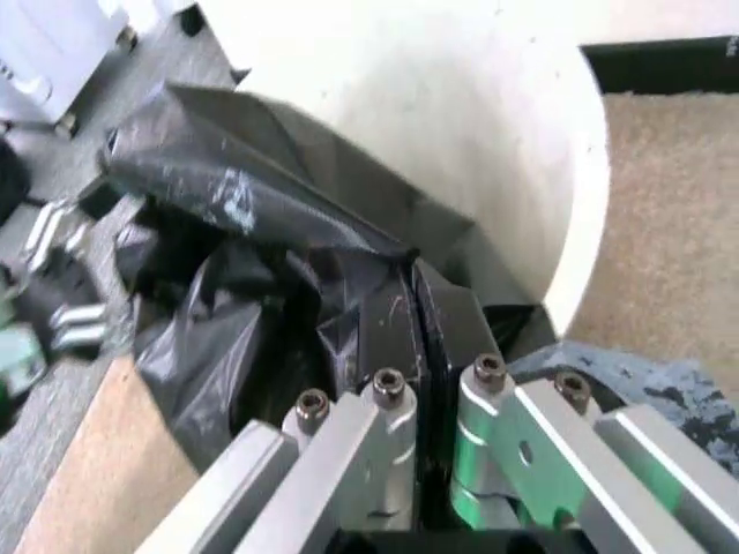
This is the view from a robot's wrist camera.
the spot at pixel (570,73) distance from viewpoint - 17.3 centimeters
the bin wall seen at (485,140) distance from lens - 27.2 centimeters
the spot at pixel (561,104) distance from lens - 18.0 centimeters
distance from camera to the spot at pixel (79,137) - 100.2 centimeters
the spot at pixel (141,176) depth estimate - 16.0 centimeters
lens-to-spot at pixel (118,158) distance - 16.2 centimeters
